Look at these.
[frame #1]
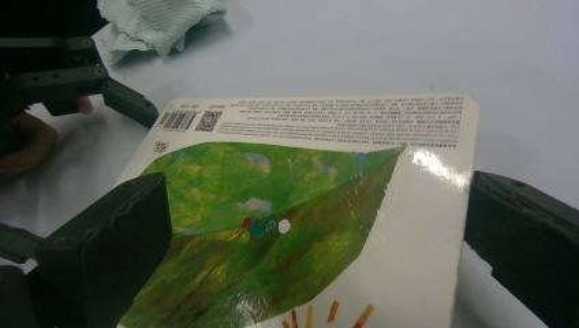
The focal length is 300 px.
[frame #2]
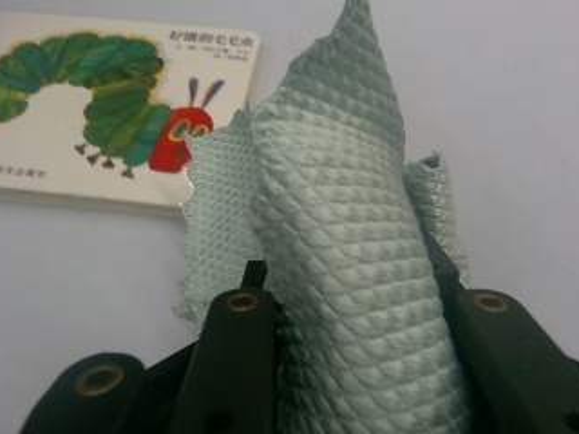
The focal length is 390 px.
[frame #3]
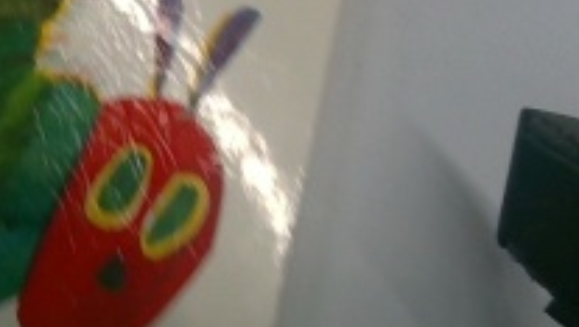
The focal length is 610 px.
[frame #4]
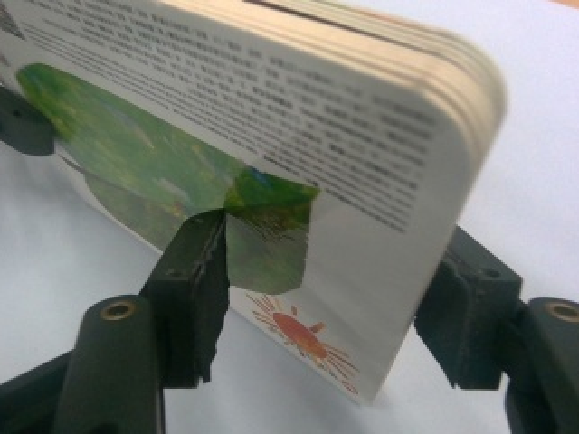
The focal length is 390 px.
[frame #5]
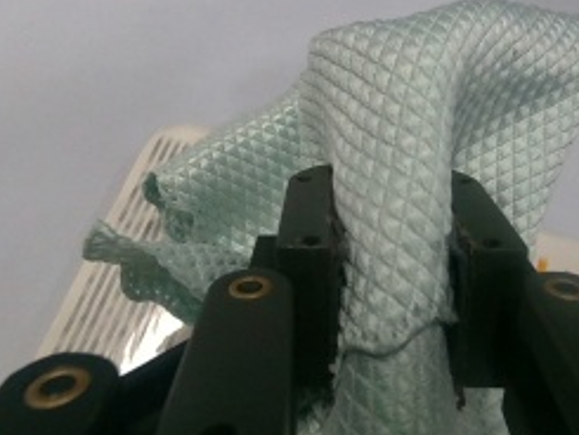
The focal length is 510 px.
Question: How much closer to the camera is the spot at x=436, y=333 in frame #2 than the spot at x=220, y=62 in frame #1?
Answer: 17.6 centimeters

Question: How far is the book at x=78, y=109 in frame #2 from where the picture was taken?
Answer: 21.3 centimeters

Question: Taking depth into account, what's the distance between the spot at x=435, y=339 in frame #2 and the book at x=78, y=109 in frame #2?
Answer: 21.6 centimeters

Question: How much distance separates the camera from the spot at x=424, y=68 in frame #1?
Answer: 17.0 centimeters

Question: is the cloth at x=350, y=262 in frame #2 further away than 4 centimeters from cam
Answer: yes

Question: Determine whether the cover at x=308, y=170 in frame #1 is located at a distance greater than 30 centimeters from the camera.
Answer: no

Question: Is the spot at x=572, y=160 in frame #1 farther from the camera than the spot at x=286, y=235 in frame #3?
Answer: yes

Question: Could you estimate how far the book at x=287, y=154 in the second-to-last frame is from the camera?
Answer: 7.0 centimeters

